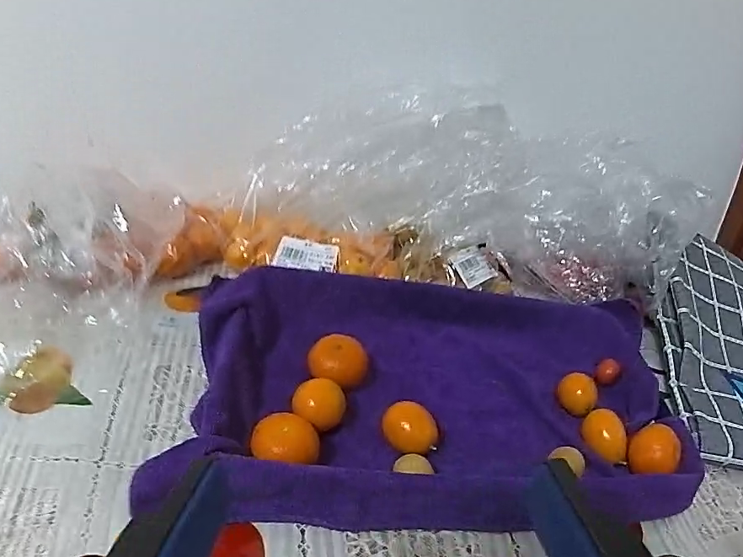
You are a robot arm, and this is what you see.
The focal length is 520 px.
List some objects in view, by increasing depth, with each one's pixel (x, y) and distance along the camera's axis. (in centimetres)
- orange fruit: [285, 436], 28.8 cm
- orange fruit: [408, 426], 31.6 cm
- orange fruit: [655, 448], 31.8 cm
- orange fruit: [321, 401], 31.9 cm
- orange fruit: [602, 429], 33.9 cm
- orange fruit: [340, 358], 35.4 cm
- orange fruit: [576, 393], 37.2 cm
- purple towel: [489, 367], 41.2 cm
- orange fruit: [352, 260], 46.8 cm
- clear plastic bag: [403, 185], 51.1 cm

